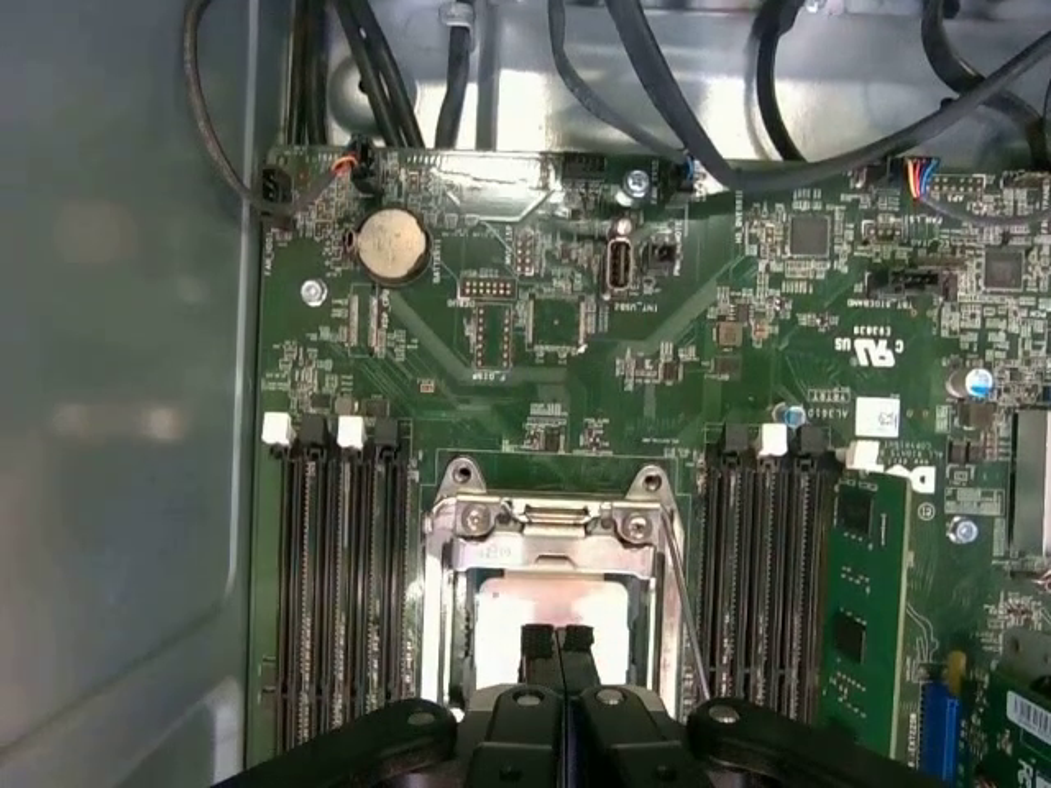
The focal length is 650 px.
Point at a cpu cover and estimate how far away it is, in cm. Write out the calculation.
Position in the image: (491, 558)
Edges: (425, 580), (687, 592)
Size in the image = √((687 - 425)² + (592 - 580)²) = 262 px
True size ≈ 7.7 cm
Depth = focal length · true size / size in the image = 650 · 7.7 / 262 = 19.1 cm
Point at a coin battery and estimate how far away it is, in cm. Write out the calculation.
Position in the image: (394, 247)
Edges: (369, 213), (418, 277)
Size in the image = √((418 - 369)² + (277 - 213)²) = 81 px
True size ≈ 2.3 cm
Depth = focal length · true size / size in the image = 650 · 2.3 / 81 = 18.5 cm
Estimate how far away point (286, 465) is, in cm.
18.8
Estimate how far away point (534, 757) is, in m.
0.093
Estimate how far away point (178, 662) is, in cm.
16.0
